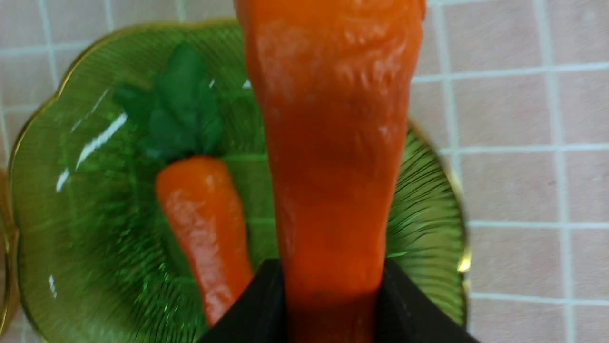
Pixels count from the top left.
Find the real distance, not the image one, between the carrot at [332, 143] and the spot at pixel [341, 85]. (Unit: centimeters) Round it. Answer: roughly 1 cm
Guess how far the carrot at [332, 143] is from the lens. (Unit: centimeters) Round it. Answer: 8 cm, roughly.
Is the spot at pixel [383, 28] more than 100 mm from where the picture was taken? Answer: No
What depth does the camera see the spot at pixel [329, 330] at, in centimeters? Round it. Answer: Roughly 9 cm.
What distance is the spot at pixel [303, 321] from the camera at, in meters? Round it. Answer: Its depth is about 0.10 m.
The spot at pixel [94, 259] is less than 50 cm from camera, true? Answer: Yes
